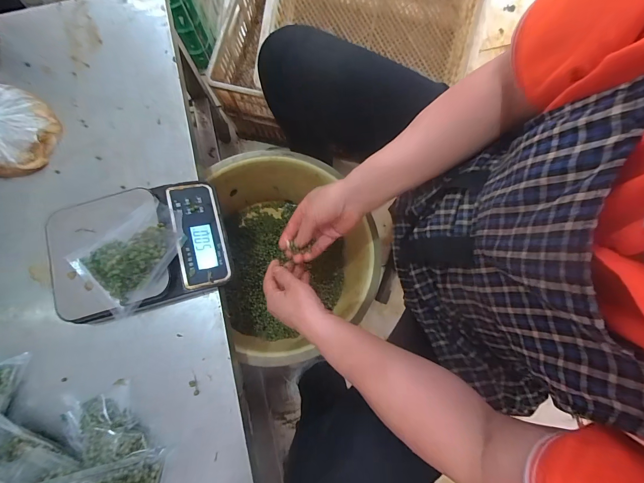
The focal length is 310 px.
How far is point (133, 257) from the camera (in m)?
0.346
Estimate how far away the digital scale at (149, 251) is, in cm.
41.6
